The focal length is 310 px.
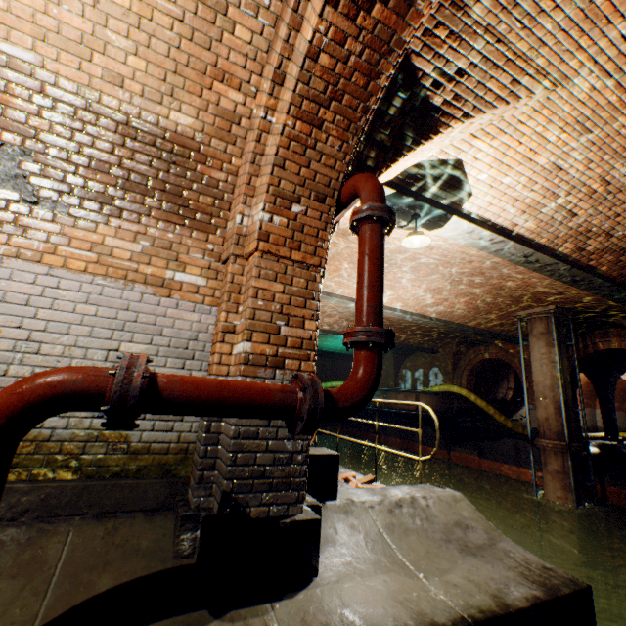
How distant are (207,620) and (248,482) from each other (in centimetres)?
75

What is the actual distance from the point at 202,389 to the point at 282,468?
46.6 inches

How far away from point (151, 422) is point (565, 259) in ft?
25.8

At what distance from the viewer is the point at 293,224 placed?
2896mm

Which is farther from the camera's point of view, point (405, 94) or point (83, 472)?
point (405, 94)

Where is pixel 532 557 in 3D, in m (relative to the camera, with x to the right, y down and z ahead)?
(2.12, 2.36, 3.03)

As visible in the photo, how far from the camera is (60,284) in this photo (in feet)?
8.67

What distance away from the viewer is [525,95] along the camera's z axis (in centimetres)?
350

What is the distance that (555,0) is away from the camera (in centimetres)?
273

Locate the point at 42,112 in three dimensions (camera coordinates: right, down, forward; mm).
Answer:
(-2270, -1679, 2627)

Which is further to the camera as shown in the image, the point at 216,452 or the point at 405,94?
the point at 405,94

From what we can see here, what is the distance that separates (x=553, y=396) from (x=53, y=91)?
42.9 ft

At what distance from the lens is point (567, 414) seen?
977cm

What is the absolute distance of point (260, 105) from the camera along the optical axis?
2.88 m

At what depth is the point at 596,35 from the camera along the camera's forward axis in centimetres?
296

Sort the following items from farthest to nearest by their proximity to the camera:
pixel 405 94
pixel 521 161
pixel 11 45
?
1. pixel 521 161
2. pixel 405 94
3. pixel 11 45

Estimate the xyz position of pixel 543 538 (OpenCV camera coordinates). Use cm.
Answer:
(818, 801, 1112)

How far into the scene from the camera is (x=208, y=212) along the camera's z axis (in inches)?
127

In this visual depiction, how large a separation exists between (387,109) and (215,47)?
5.96 ft

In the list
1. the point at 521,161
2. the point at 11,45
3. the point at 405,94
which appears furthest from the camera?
the point at 521,161

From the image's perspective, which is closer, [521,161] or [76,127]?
[76,127]

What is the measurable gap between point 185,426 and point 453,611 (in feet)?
8.09

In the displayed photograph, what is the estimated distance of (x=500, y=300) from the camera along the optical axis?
33.5 ft
